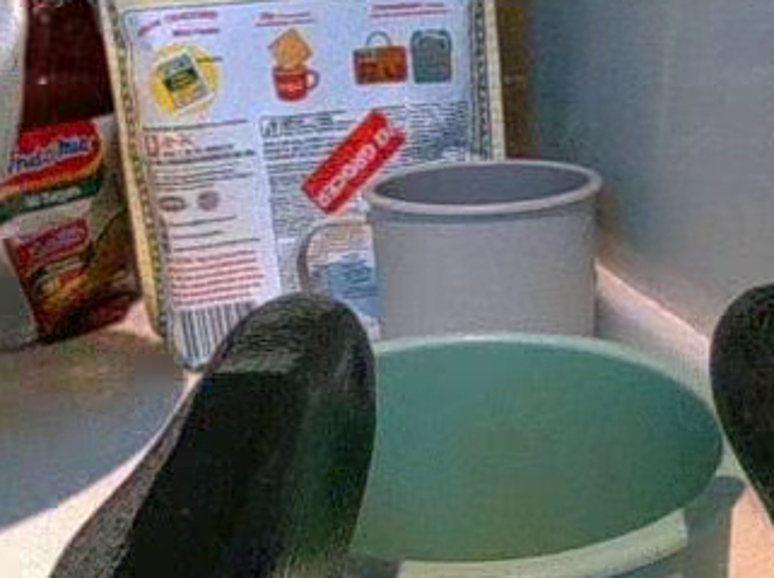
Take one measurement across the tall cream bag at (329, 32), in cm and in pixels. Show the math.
True size ~ 14.9 cm
Opposite edges: (111, 75), (492, 0)
Size in the image = sqrt((492 - 111)**2 + (75 - 0)**2) = 388 px
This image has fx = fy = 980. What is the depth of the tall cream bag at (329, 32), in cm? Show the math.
Distance = focal length * true size / size in the image = 980 * 14.9 / 388 = 37.6 cm
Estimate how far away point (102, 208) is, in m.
0.458
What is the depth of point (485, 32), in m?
0.385
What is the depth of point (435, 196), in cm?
38.6
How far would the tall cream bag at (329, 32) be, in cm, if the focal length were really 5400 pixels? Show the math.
Distance = focal length * true size / size in the image = 5400 * 14.9 / 388 = 207.4 cm
